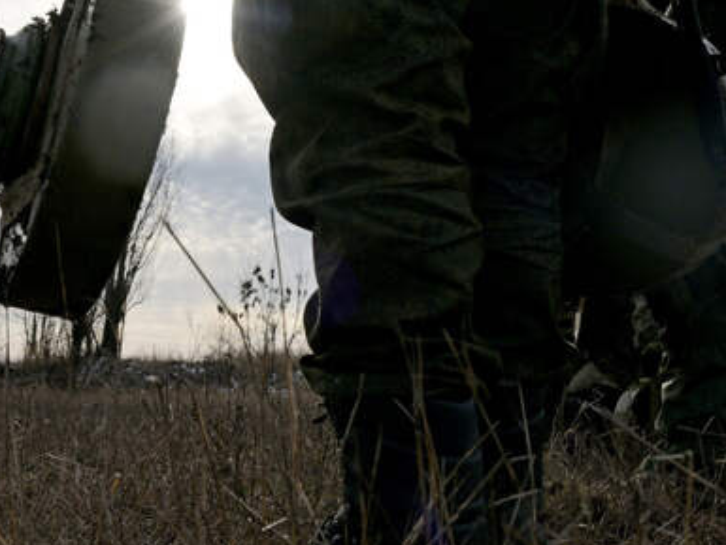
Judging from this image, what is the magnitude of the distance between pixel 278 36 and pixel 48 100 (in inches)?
24.9

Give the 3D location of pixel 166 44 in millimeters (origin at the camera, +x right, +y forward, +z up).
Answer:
(-317, 1357, 369)

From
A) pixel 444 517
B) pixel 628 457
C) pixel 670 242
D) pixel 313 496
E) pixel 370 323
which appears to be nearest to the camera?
pixel 444 517

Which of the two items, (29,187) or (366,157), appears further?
(29,187)

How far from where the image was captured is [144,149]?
1302 millimetres

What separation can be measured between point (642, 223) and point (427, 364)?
1.88 feet

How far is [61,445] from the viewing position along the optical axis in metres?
2.84

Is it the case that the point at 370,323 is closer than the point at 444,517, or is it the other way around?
the point at 444,517

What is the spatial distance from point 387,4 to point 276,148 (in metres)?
0.21

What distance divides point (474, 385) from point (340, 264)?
0.23m

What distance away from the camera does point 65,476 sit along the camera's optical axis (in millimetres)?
1583

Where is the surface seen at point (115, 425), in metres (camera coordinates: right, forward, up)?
(-1.00, 3.44, -0.62)

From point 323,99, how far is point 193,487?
0.58 metres

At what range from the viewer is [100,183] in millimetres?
1251

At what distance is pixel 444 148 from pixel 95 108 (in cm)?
61

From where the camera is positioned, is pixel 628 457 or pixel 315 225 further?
pixel 628 457

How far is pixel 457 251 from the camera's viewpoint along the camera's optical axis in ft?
2.88

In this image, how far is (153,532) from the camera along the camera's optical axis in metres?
1.38

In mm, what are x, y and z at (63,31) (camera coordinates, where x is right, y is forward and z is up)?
(-527, 1465, 424)

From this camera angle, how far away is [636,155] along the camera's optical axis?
4.30 ft

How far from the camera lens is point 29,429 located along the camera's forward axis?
2.19 meters

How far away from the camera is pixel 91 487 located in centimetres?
166

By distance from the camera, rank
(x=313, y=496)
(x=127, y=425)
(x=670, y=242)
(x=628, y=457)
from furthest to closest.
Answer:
(x=127, y=425), (x=628, y=457), (x=313, y=496), (x=670, y=242)
